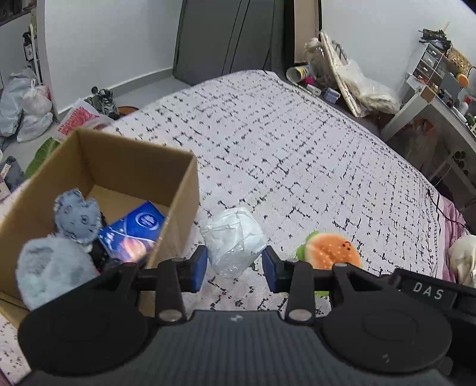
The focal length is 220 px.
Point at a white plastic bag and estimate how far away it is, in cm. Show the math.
Position in the image: (233, 237)
Edge pixels: (217, 215), (248, 266)
Size in pixels = √((248 − 217)² + (266 − 215)²) = 60 px
Real size ≈ 4.0 cm
Distance from the camera = focal length × real size / size in pixels = 220 × 4.0 / 60 = 14.7 cm
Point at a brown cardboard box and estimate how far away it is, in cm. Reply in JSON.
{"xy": [118, 170], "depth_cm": 23.2}
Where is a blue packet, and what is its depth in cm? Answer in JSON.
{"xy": [131, 237], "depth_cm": 20.0}
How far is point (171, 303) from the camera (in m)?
0.066
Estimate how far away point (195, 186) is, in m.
0.214
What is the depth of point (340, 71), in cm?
63.8
